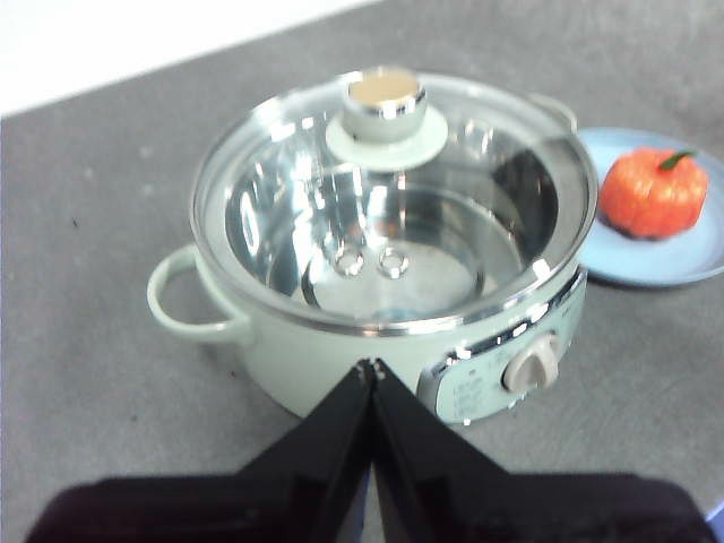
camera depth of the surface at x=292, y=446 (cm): 8.7
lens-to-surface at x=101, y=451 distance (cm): 35.6
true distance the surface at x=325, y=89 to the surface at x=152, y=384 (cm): 25.6
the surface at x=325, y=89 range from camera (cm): 38.2
